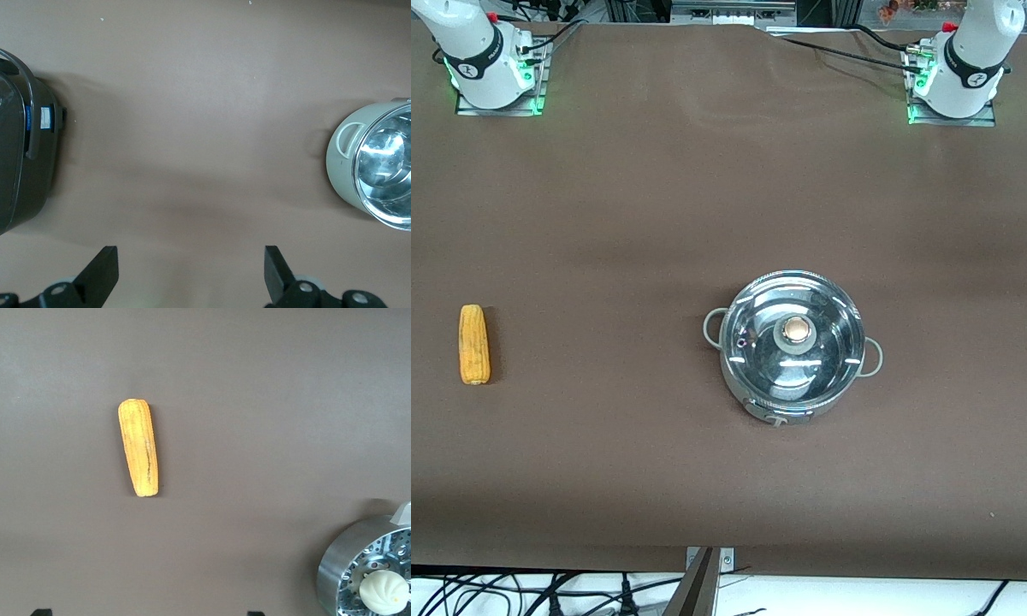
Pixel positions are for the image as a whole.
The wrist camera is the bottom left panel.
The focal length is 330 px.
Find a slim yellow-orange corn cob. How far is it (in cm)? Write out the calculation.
Location: (139, 447)
Endpoints: (132, 399), (147, 497)
Size in the image = sqrt((147 - 132)^2 + (497 - 399)^2) = 99 px
Physical size ≈ 15.4 cm
Distance from the camera = focal length * physical size / size in the image = 330 * 15.4 / 99 = 51.3 cm
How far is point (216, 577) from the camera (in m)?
0.603
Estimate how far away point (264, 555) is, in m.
0.595
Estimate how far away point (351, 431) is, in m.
0.552
